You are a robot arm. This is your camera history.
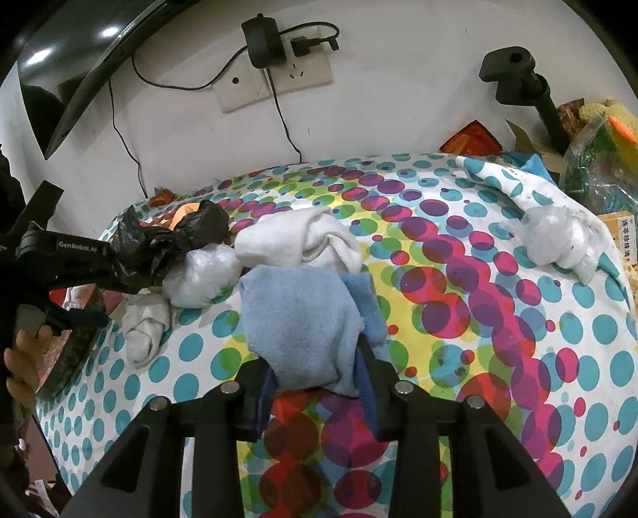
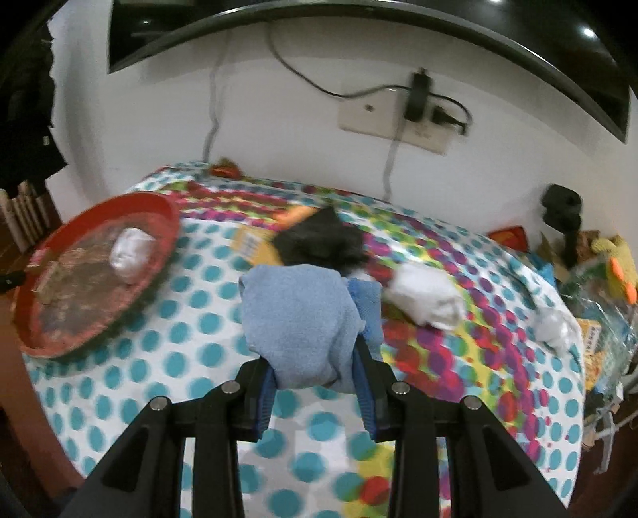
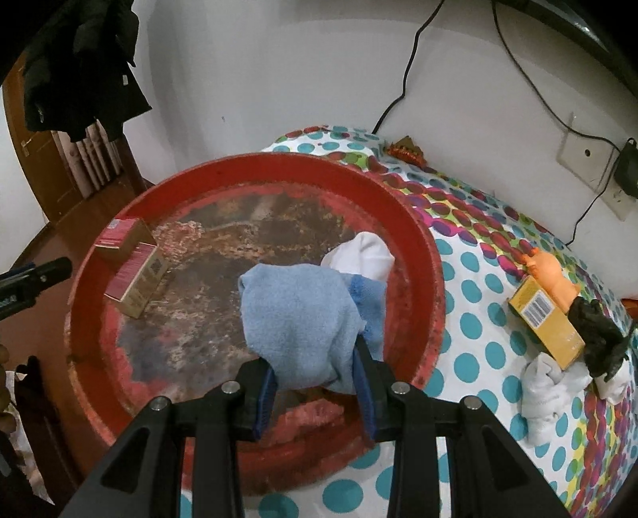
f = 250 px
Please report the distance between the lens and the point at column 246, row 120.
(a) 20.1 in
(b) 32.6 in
a
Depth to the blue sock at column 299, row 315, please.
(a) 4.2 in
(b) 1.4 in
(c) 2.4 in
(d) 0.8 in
a
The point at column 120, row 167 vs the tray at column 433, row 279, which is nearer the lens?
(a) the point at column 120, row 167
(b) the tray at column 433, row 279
b
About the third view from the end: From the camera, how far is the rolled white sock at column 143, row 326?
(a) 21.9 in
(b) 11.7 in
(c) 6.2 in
c
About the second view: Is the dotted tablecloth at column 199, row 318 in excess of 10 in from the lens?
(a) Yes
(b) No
b
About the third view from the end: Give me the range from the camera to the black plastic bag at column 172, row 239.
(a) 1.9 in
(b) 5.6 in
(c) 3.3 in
b
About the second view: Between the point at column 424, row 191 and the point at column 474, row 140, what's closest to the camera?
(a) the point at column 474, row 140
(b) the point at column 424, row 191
a
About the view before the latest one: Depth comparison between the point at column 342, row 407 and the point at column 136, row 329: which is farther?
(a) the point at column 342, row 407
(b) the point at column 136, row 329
b
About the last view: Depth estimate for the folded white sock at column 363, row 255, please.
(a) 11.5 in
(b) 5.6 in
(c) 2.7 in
b
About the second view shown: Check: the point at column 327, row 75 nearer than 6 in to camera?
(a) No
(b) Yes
a
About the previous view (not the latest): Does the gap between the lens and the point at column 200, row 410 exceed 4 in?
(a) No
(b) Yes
a
